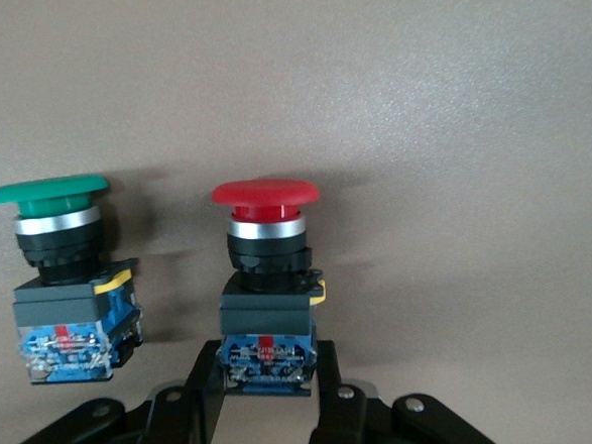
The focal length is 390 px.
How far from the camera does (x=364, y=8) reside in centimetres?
15.0

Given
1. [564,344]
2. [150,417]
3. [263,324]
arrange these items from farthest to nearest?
[564,344] → [263,324] → [150,417]

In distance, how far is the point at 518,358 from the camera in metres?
0.168

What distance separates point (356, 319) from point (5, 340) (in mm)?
166

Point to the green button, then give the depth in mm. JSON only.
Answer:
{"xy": [61, 268], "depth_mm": 151}

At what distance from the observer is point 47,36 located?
0.159 metres

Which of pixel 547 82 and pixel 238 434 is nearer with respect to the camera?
pixel 547 82

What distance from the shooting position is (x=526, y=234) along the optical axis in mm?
160

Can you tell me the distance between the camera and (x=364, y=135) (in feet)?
0.517

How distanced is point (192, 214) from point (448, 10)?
131 mm

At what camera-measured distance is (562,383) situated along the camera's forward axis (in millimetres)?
169

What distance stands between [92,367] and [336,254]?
0.107 meters

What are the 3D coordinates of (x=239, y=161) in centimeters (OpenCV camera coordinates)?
(-2.4, -2.5, 16.3)

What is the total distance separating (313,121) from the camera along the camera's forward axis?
158 mm

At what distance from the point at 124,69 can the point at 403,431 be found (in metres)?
0.165

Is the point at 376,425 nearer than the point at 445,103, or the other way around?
the point at 376,425

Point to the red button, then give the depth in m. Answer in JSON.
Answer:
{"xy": [266, 279], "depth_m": 0.147}

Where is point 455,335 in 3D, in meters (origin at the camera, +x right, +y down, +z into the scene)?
(0.069, 0.049, 0.169)

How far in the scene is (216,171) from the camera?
0.539 feet
